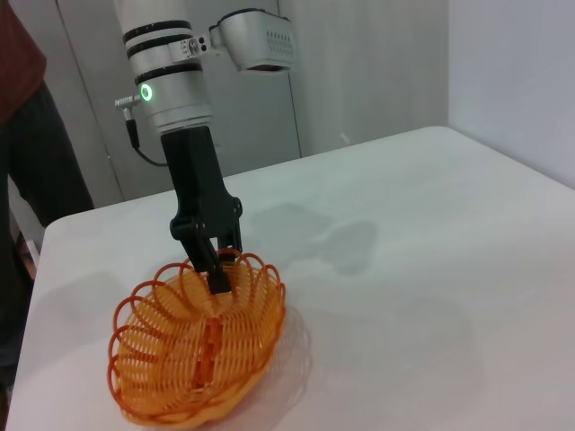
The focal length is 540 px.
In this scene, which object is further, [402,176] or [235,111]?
[235,111]

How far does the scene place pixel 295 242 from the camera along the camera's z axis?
614mm

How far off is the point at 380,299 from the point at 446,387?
0.381 ft

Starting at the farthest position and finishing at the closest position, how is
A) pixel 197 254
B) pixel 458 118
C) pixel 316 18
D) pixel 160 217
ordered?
pixel 316 18, pixel 458 118, pixel 160 217, pixel 197 254

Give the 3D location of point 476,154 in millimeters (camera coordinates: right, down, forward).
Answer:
(256, -87, 767)

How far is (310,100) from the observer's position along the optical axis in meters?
1.709

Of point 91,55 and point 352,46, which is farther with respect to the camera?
point 91,55

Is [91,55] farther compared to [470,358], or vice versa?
[91,55]

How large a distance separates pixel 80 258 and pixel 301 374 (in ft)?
1.088

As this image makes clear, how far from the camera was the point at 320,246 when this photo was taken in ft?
1.971

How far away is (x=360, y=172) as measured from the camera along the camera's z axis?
2.483 ft

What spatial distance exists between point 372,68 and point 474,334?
2.805ft

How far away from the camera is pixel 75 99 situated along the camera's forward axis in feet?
6.697

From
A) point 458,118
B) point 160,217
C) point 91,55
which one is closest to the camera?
point 160,217

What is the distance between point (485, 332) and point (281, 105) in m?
1.738

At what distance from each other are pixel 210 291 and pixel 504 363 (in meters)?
0.240

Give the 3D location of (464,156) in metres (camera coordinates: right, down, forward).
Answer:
(0.239, -0.085, 0.768)

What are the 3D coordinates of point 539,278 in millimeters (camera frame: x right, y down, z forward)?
(229, 58, 512)

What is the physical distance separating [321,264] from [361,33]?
790 mm

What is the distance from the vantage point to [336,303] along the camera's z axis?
511 mm

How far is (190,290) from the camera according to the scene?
18.36 inches

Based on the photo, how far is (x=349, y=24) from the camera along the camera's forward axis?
1.264 meters

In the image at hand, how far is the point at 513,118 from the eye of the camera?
2.362 ft
